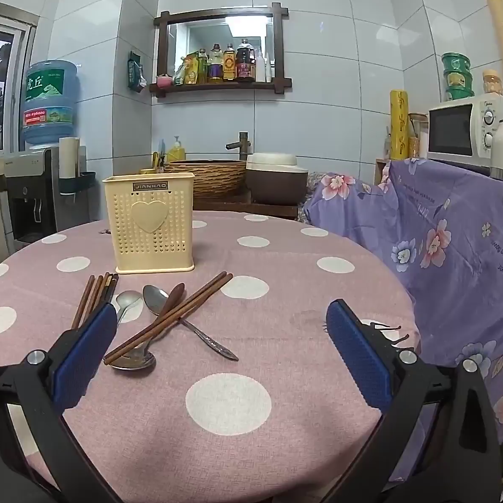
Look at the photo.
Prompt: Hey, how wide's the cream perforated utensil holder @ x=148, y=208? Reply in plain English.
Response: To fit around the cream perforated utensil holder @ x=148, y=208, the fingers should spread 13.0 centimeters.

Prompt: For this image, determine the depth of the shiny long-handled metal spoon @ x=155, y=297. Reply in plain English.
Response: The image puts the shiny long-handled metal spoon @ x=155, y=297 at a depth of 32.1 centimeters.

